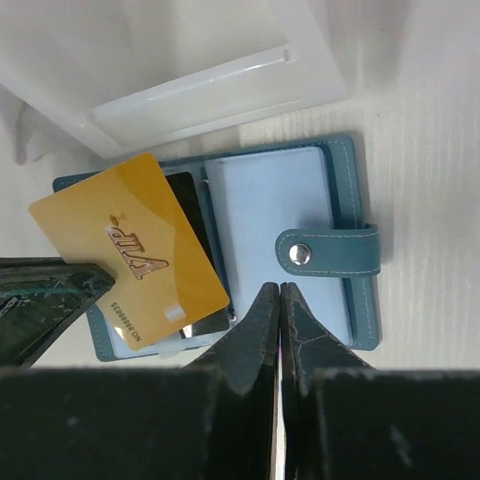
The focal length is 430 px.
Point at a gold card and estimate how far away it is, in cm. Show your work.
Location: (113, 224)
Edges: (89, 178), (171, 332)
Apparent size = sqrt((171 - 89)^2 + (332 - 178)^2) = 174 px
Actual size ≈ 8.0 cm
Depth = focal length * actual size / apparent size = 430 * 8.0 / 174 = 19.8 cm
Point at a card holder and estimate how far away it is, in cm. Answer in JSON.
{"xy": [316, 242], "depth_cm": 18.6}
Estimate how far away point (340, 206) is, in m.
0.19
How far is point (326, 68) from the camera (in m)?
0.14
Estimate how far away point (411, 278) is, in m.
0.20
